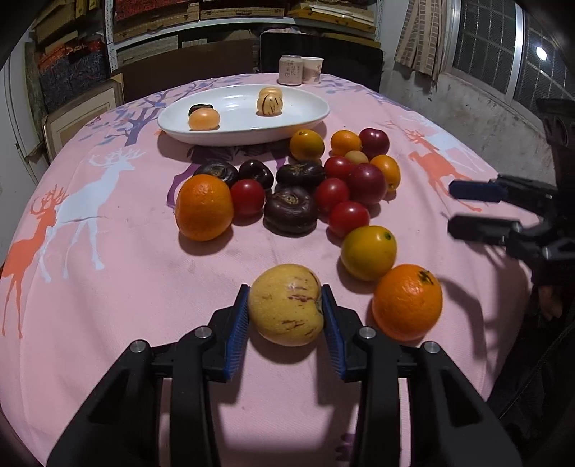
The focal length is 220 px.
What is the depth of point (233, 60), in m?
1.021
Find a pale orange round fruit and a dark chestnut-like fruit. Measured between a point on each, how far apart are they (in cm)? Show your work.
Pale orange round fruit: at (344, 141), depth ≈ 22.9 cm
Dark chestnut-like fruit: at (290, 211), depth ≈ 16.0 cm
Offset across the image ≈ 11.1 cm
Depth offset = 22.9 − 16.0 = 6.9 cm
Distance = √(offset across the image² + depth offset²) = √(11.1² + 6.9²) = 13.1 cm
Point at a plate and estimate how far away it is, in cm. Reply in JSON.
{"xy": [242, 101], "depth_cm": 35.9}
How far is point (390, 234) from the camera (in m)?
0.129
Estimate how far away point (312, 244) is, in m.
0.162
